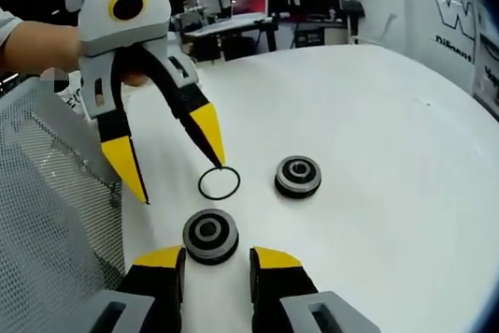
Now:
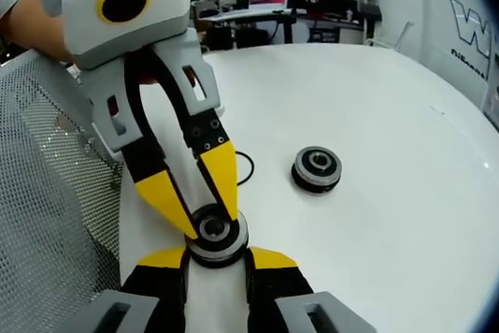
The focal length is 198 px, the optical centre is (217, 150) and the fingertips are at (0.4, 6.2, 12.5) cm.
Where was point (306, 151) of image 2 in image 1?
[287, 161]
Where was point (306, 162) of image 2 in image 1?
[287, 172]
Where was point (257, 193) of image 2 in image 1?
[244, 202]
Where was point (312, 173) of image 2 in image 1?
[293, 182]
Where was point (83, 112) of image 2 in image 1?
[77, 136]
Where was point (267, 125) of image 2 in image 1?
[251, 138]
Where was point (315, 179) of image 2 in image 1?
[296, 186]
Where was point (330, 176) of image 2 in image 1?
[310, 182]
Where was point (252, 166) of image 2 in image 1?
[238, 179]
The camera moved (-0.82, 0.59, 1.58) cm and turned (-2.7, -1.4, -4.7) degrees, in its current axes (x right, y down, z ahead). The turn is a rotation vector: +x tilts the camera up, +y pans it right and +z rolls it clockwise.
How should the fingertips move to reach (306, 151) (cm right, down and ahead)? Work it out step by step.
Same point in image 1: (287, 161)
Lens distortion: too large to triangulate
Estimated depth ≈ 15.8 cm
Right of the camera ≈ 7.7 cm
Down from the camera ≈ 0.0 cm
Offset = (right, down, depth) − fingertips = (7.7, 0.0, 15.8) − (0.4, 6.2, 12.5) = (7.3, -6.2, 3.3) cm
Between the fingers? no
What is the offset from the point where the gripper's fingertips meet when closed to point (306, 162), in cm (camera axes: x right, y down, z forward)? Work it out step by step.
Same point in image 1: (287, 172)
Lens distortion: too large to triangulate
Estimated depth ≈ 14.9 cm
Right of the camera ≈ 7.3 cm
Down from the camera ≈ 0.9 cm
Offset = (right, down, depth) − fingertips = (7.3, 0.9, 14.9) − (0.4, 6.2, 12.5) = (6.9, -5.3, 2.4) cm
Between the fingers? no
